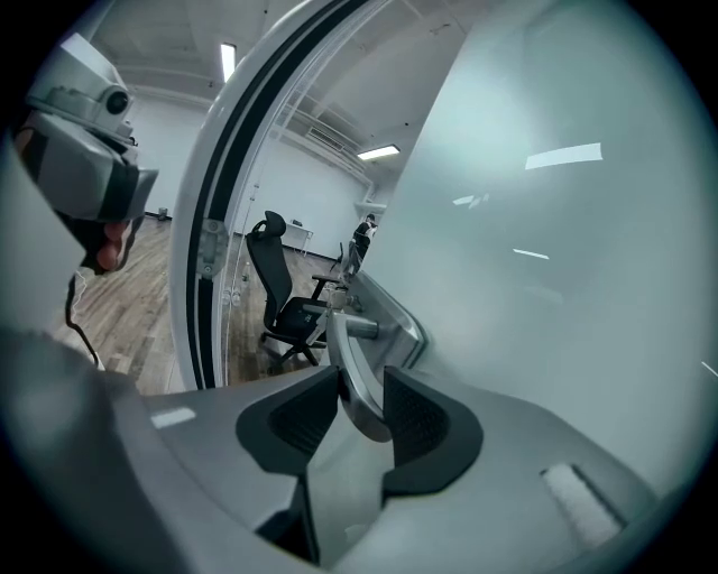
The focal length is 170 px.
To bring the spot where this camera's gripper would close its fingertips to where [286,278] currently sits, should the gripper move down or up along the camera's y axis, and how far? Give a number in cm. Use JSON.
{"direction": "up", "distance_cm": 9.5}

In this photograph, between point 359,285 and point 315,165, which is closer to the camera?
point 359,285

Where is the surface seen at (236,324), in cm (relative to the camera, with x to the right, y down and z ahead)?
(-119.1, 39.3, 139.2)

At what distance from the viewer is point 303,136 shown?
9.899ft

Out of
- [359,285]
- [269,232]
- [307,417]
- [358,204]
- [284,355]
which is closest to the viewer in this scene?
[307,417]

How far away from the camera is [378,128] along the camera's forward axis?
2.715 metres

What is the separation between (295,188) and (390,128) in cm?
250.6

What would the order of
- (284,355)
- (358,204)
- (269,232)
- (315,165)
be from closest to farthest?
(269,232), (284,355), (315,165), (358,204)

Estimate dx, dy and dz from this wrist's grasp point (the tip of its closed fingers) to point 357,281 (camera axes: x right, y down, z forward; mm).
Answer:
(2, -56, 149)

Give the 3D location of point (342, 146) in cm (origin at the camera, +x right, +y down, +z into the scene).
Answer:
(-42.4, -330.1, 340.6)

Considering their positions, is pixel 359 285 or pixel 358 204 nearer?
pixel 359 285

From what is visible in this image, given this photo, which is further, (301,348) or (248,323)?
(248,323)

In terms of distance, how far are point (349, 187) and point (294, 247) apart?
219.1 centimetres

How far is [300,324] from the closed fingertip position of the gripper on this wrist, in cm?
116.2

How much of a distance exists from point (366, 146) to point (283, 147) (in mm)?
1950

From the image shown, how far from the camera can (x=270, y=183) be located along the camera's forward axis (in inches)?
129.91

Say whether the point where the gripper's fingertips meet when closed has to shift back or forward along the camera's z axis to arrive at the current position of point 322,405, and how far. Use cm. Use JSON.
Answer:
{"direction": "back", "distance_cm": 2.5}

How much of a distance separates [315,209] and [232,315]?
3442mm

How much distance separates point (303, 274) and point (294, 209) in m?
1.854

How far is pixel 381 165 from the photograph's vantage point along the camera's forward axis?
13.147ft

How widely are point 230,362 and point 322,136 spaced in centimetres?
450.4

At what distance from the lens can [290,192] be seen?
11.823 feet

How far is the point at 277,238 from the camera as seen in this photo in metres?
1.304

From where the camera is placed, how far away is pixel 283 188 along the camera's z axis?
3.488 m

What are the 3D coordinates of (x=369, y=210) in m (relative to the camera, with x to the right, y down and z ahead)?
(0.253, -2.019, 4.429)

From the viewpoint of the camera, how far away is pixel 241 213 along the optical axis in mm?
3267

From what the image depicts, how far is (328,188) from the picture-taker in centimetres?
401.5
